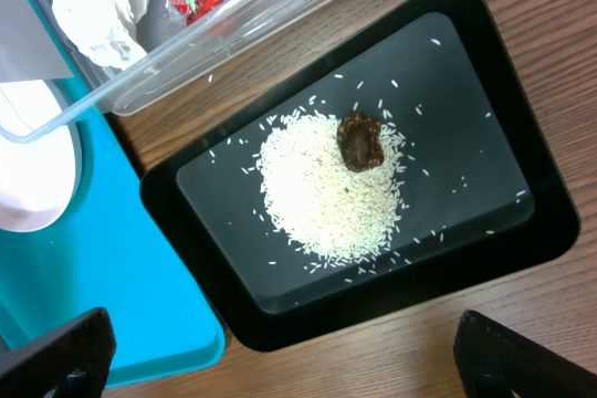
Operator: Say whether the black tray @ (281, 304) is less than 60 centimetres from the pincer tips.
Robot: yep
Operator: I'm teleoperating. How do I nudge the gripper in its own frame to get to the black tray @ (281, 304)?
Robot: left 0.2 centimetres; down 16.4 centimetres; forward 19.7 centimetres
